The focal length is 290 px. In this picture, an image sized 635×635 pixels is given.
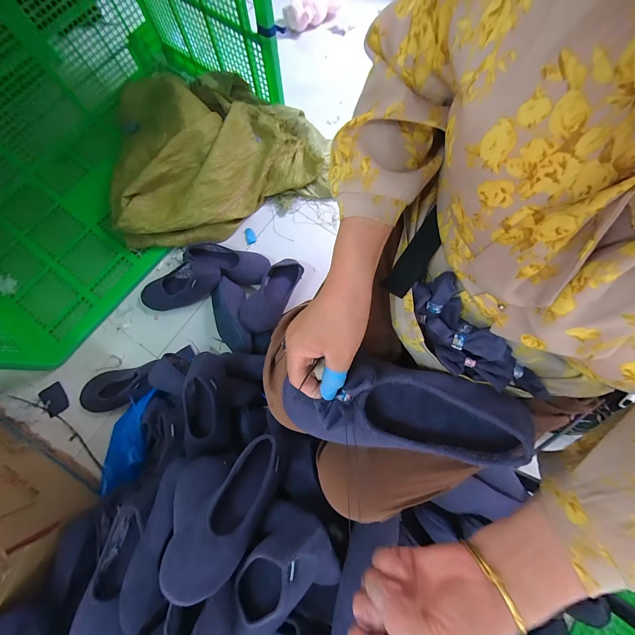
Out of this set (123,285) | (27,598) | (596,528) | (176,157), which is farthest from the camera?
(123,285)

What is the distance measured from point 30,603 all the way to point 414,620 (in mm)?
718

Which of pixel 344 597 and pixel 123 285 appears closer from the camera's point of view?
pixel 344 597

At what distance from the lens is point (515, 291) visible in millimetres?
212

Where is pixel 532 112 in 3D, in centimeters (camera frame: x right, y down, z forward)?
(12.1, -11.5, 16.2)

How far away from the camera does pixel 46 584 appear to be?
0.550 m

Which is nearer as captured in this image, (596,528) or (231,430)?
(596,528)

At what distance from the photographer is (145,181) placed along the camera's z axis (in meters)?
0.784

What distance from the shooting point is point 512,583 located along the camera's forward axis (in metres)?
0.226

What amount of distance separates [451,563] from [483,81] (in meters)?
0.356

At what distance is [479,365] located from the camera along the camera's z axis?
0.300m

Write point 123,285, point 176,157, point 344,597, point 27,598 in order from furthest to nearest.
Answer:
point 123,285 → point 176,157 → point 27,598 → point 344,597

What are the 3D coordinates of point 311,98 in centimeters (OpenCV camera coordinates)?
(-2.3, -84.3, 111.6)

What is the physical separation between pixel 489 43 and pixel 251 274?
0.716 meters

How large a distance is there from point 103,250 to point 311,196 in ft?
2.165

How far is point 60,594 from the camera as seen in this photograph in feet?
1.851

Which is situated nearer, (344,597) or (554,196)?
(554,196)

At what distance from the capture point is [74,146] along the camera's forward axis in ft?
3.170

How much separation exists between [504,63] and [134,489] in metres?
0.820

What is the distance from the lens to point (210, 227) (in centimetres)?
85.7

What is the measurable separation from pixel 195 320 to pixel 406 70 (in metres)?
0.773

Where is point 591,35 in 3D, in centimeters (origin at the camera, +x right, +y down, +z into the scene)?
(12.8, -13.2, 13.5)

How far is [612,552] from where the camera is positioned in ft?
0.700
